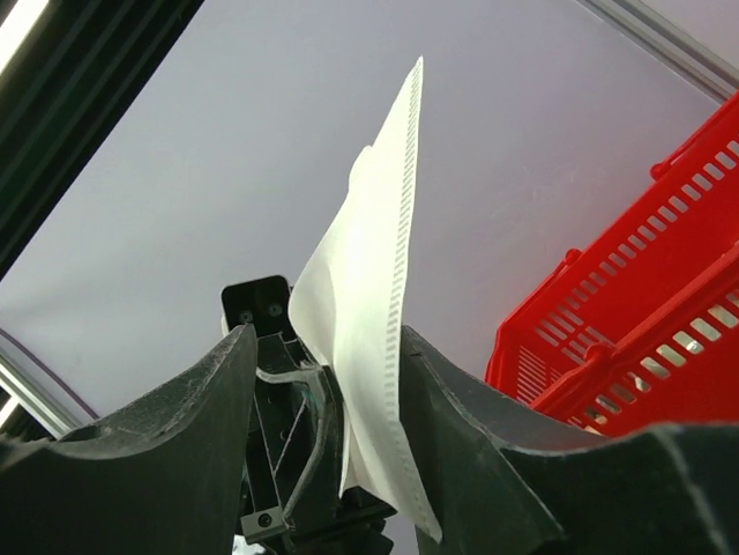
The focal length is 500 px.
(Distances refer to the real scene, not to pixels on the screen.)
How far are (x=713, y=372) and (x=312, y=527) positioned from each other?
360 mm

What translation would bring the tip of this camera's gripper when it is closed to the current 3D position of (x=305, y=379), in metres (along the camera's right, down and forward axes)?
(-0.009, 0.019, 0.028)

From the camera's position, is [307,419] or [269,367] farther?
[269,367]

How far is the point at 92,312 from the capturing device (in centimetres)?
79.3

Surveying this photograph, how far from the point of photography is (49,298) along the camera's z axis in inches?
31.37

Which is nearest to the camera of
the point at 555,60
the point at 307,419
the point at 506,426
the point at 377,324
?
the point at 506,426

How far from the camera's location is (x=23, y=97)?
1.909 m

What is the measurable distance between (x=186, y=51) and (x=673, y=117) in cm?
71.9

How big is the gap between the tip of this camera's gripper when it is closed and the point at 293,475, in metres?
0.090

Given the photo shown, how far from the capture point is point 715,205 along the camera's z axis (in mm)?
622

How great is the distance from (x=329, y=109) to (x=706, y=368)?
0.567 meters

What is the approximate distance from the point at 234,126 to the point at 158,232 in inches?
8.22

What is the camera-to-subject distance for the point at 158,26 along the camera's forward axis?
87.41 inches

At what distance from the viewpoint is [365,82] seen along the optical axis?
0.740m

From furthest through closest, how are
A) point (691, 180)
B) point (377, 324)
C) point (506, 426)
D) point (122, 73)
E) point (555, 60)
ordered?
1. point (122, 73)
2. point (555, 60)
3. point (691, 180)
4. point (377, 324)
5. point (506, 426)

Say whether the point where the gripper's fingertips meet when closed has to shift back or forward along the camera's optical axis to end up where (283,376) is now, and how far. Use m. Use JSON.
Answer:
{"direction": "forward", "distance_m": 0.058}

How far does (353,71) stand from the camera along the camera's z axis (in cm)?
74.0

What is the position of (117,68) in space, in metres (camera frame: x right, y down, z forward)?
(-1.180, -0.974, 2.223)

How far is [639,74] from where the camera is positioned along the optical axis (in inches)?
28.38

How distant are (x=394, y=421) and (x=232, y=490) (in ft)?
0.125

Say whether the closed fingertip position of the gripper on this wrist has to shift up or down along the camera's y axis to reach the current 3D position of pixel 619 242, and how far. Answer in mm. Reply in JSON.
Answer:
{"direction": "up", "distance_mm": 63}

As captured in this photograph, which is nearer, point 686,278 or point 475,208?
point 686,278

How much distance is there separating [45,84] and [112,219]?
171.1 cm

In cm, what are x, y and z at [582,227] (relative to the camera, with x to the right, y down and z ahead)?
(30.1, -7.1, 73.5)

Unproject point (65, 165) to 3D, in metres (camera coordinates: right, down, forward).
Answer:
(-1.403, -0.513, 2.174)

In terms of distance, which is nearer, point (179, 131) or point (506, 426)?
point (506, 426)

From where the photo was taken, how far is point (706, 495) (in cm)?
3.3
